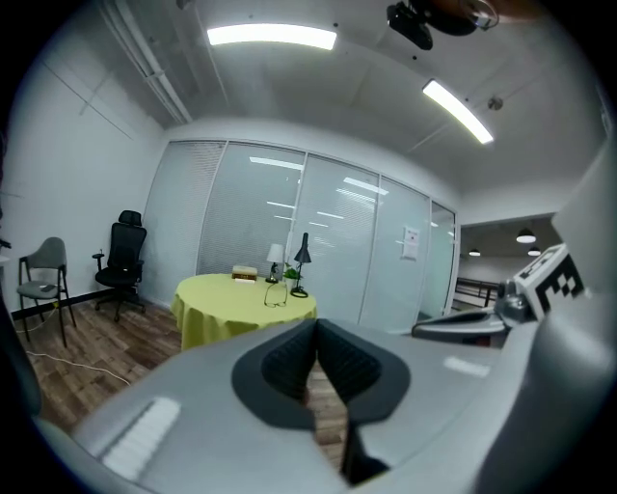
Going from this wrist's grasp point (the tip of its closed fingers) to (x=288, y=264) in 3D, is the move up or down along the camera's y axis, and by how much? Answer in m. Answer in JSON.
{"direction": "down", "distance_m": 0.123}

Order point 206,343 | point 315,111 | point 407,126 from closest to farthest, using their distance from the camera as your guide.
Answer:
1. point 206,343
2. point 315,111
3. point 407,126

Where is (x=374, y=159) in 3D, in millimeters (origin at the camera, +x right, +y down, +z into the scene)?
(979, -1332, 1951)

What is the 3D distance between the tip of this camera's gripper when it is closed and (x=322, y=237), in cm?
168.1

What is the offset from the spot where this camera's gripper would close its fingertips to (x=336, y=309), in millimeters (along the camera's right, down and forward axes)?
(327, 767, 1669)

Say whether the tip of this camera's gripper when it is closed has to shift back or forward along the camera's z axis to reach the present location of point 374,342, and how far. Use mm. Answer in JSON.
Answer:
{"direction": "back", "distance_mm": 48}

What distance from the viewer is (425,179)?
7.006 feet

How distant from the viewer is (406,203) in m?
2.019

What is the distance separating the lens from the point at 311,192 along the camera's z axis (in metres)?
1.779

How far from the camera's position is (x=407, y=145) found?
207.0cm

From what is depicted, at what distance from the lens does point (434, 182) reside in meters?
2.181

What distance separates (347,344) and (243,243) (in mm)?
1760

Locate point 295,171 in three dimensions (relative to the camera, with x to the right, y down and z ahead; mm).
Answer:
(-200, -966, 1755)

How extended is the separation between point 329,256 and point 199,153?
230.4 centimetres

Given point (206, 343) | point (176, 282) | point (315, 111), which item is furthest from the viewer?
point (315, 111)

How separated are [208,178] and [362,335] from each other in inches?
87.53

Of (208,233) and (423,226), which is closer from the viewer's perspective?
(208,233)

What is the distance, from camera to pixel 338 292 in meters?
1.789

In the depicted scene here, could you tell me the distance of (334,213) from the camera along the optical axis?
5.953ft

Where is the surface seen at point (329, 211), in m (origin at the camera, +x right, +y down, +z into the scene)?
(0.231, -0.433, 1.806)

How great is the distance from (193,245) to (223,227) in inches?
18.37

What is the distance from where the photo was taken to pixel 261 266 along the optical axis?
1653mm

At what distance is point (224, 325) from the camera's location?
1.759ft

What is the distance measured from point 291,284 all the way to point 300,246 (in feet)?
1.889

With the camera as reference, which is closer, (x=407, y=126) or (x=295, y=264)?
(x=295, y=264)

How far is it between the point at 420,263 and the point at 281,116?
124.68 inches
